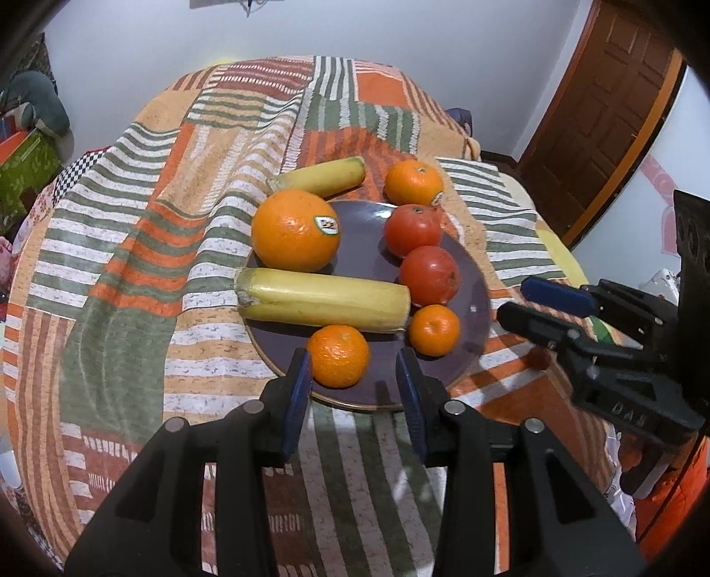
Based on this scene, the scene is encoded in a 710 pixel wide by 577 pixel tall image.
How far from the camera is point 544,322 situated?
11.9 cm

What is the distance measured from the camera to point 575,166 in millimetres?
1290

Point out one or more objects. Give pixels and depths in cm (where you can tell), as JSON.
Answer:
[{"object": "dark purple plate", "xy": [472, 306], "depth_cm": 20.4}, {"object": "white wall", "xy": [221, 31]}, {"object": "big orange", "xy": [294, 228], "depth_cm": 17.0}]

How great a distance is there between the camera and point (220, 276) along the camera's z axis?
0.603 feet

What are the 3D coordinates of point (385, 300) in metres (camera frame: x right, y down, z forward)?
(0.019, 0.009, 0.168)

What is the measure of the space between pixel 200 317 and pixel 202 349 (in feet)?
0.077

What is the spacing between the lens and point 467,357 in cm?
17.1

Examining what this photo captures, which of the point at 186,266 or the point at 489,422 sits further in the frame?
the point at 186,266

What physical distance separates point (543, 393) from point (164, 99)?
63.6 cm

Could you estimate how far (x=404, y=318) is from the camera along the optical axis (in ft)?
0.553

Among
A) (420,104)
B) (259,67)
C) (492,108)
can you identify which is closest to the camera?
(259,67)

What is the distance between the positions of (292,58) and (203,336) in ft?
2.048

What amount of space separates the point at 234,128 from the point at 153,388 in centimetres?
35.9

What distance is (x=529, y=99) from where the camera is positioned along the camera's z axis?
132.6 cm

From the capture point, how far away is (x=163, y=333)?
0.160m

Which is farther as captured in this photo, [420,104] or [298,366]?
[420,104]

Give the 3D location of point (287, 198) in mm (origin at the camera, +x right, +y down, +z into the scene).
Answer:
(-47, -60, 178)

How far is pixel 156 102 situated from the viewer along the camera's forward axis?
27.9cm
